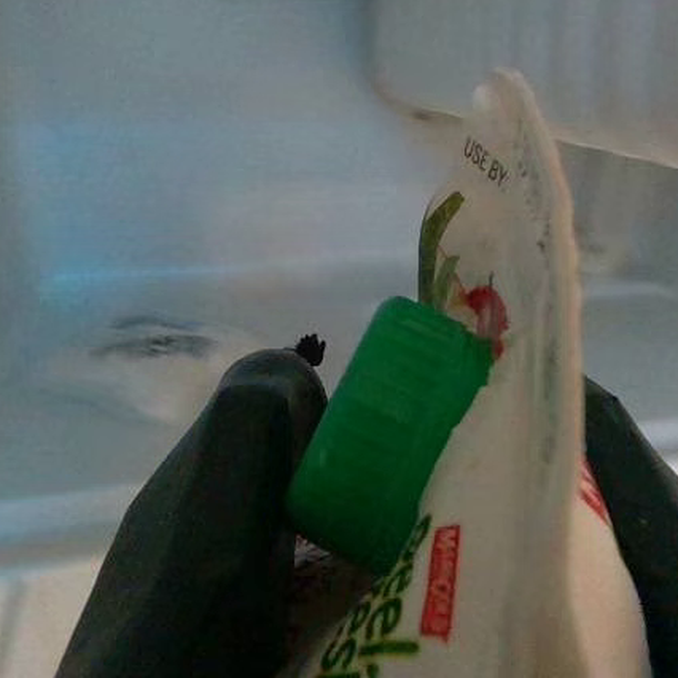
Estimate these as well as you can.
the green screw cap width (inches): 0.5
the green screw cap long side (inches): 1.1
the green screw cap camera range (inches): 2.7
